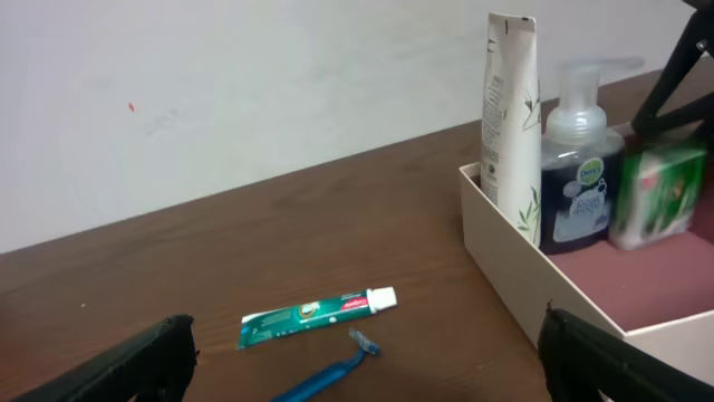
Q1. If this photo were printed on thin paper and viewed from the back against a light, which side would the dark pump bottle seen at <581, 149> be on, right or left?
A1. left

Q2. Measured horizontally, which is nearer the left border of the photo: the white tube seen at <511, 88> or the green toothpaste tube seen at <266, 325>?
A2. the green toothpaste tube

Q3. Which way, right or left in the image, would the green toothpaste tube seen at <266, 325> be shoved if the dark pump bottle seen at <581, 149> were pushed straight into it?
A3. left

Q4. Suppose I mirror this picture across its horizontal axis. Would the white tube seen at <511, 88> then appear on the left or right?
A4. right

